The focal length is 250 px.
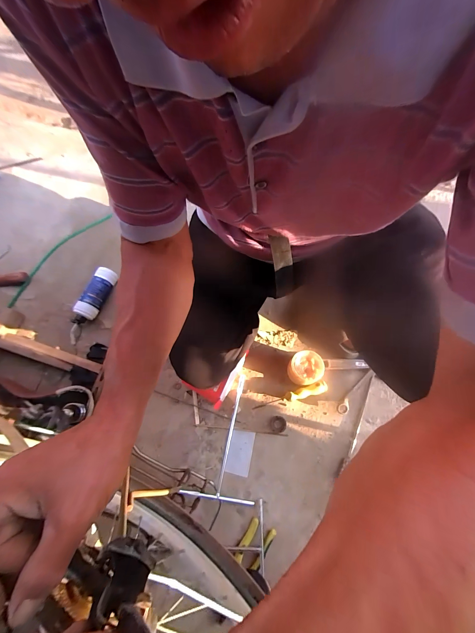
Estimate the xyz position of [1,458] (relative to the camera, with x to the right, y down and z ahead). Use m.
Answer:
(-0.348, 0.209, 0.371)

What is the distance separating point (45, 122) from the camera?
123.4 centimetres

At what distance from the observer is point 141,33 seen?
153mm

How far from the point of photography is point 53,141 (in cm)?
112.9

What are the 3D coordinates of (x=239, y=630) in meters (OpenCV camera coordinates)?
(0.001, 0.160, 0.129)

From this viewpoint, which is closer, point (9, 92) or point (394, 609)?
point (394, 609)

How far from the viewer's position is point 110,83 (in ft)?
0.594

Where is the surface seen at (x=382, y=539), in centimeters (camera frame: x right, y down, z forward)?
(7.4, 11.3, 12.8)

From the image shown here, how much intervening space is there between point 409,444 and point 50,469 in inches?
9.68

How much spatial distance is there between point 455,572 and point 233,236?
44.2 cm

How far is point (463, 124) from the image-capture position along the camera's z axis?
0.142 m

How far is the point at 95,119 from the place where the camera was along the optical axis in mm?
207

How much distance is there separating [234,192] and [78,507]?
298mm

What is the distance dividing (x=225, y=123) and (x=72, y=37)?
4.25 inches

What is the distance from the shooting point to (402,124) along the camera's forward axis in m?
0.163

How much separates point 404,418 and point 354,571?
101 mm

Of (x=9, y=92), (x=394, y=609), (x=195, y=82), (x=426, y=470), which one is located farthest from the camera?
(x=9, y=92)

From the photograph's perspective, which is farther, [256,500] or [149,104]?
[256,500]

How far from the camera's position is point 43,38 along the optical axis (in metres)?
0.166

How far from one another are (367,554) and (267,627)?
0.061 meters

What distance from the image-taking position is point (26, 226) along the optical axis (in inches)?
37.89

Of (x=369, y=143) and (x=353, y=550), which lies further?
(x=369, y=143)

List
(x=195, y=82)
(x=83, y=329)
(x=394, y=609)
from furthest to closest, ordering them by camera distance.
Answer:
(x=83, y=329) > (x=195, y=82) > (x=394, y=609)
